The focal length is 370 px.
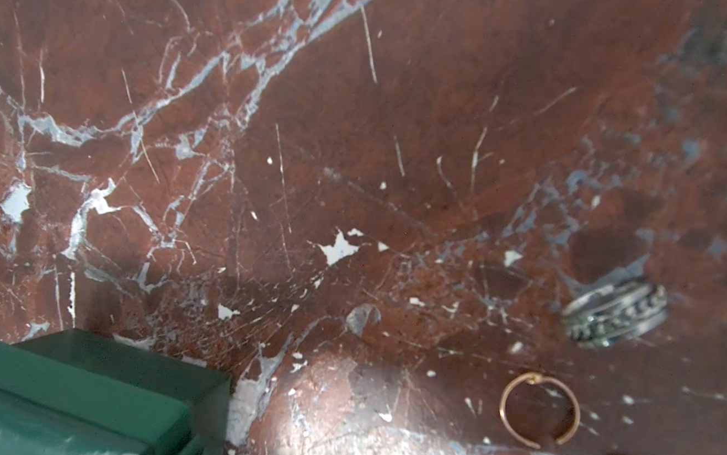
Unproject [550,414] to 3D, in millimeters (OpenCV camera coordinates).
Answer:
(54, 52, 114)

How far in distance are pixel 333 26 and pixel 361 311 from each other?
0.284ft

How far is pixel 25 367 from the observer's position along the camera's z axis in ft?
0.349

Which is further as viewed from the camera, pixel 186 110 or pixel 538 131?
pixel 186 110

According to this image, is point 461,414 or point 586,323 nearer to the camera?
point 586,323

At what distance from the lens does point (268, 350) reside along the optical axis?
0.430 feet

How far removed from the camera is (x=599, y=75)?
0.370 feet

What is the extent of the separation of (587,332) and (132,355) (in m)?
0.151

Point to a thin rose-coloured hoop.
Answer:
(537,410)

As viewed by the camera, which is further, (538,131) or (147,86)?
(147,86)

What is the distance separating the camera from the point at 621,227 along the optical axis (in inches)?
4.39

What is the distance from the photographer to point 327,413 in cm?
12.7

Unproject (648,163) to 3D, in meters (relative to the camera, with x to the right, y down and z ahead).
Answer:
(0.072, -0.014, 0.111)

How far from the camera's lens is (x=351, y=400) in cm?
12.5

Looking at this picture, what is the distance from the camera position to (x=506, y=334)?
0.116 m

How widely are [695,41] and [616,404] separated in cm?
8.8

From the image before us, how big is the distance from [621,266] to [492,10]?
0.245ft

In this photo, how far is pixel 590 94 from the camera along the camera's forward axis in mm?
113
